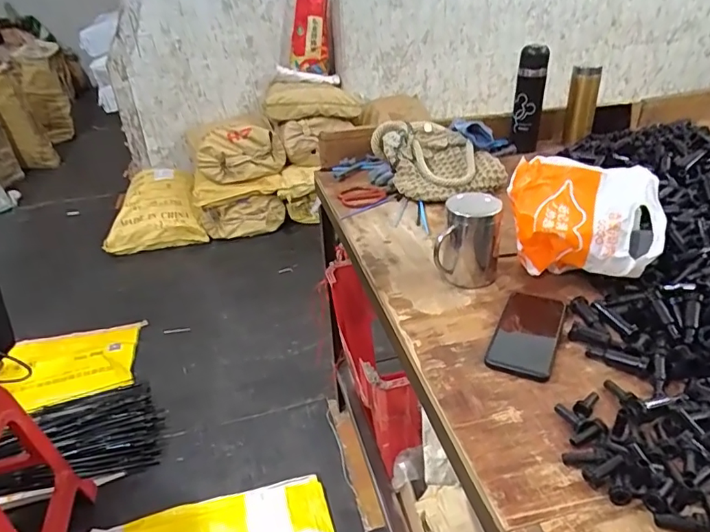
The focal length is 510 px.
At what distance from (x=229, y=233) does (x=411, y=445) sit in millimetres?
1485

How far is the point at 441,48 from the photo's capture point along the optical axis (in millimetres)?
2472

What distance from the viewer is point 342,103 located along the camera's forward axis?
221.9cm

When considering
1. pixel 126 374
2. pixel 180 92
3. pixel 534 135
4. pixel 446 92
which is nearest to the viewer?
pixel 534 135

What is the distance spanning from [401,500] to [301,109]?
1.627m

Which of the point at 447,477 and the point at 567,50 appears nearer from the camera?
the point at 447,477

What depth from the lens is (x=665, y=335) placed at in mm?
598

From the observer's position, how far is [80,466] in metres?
1.314

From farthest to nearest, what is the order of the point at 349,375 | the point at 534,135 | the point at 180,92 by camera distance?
the point at 180,92
the point at 349,375
the point at 534,135

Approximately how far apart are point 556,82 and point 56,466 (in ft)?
8.524

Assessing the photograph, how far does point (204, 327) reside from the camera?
1872 millimetres

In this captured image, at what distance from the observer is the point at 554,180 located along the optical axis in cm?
71.1

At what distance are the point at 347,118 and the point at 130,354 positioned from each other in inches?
53.58

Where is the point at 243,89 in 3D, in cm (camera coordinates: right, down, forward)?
(-50.9, -80.9, 233.8)

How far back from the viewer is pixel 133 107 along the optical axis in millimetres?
2448

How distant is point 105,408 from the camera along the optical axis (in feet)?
4.741

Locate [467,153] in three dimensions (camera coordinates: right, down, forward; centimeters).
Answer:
(22.7, -22.8, 103.0)

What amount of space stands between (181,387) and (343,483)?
0.643 m

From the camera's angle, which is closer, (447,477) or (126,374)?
(447,477)

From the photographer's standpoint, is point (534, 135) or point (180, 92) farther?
point (180, 92)

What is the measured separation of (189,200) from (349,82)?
0.979 metres

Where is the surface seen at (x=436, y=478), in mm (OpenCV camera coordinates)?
(134, 348, 833)

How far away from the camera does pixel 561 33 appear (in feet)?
8.020
